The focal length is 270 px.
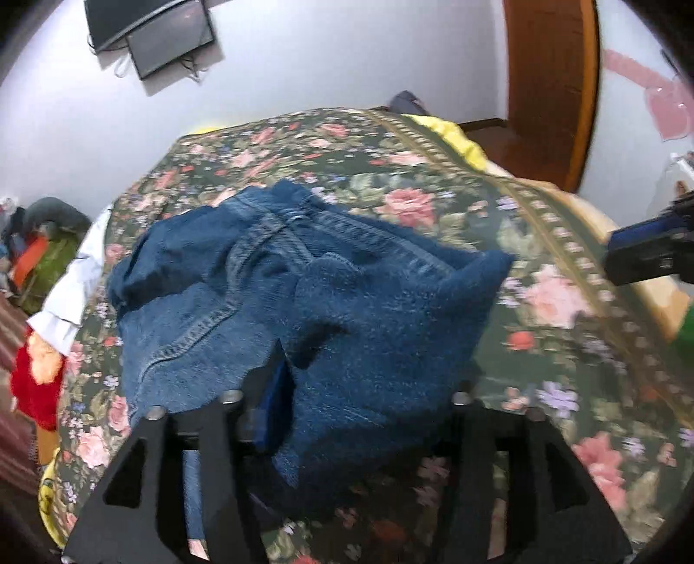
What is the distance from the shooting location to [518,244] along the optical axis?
0.678 feet

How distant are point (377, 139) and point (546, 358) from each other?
1.321 ft

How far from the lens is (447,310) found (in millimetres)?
78

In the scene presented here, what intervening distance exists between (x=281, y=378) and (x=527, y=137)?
7.457 feet

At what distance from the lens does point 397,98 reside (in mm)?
1261

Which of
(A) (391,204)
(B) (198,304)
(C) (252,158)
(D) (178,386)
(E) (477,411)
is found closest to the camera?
(E) (477,411)

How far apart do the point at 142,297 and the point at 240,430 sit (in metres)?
0.185

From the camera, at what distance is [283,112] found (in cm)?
119.0

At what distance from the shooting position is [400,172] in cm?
28.1

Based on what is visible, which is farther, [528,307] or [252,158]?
[252,158]

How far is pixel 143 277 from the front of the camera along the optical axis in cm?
16.4

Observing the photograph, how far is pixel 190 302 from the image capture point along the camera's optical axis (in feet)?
0.532

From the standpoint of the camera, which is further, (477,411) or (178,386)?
(178,386)

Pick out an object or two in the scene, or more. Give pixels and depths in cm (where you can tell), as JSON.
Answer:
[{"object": "wooden door", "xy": [551, 86]}, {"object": "floral bedspread", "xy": [541, 295], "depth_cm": 17.7}]

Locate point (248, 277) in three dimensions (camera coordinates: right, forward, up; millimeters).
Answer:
(-56, 142, 2)

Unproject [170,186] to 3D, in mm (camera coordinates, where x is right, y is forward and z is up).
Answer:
(-402, 476, 210)

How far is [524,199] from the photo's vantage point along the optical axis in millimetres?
219

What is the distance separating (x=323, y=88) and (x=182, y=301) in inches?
57.20
